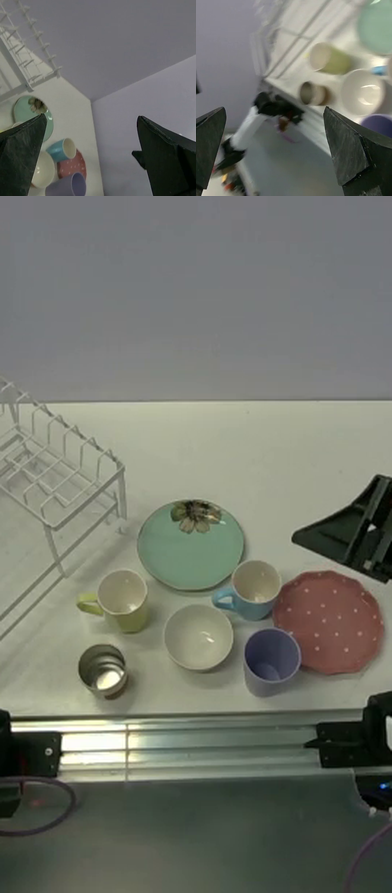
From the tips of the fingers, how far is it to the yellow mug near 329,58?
34.2 cm
